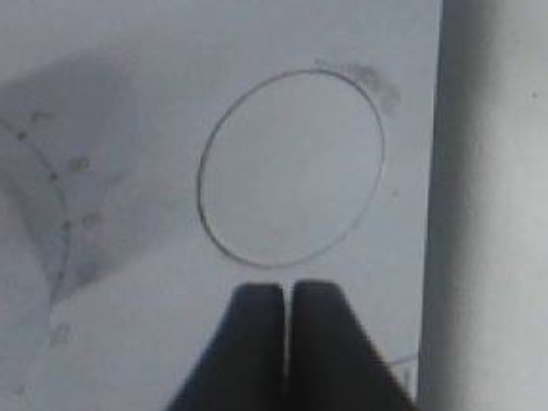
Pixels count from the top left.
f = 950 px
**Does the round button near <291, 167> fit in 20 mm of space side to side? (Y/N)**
N

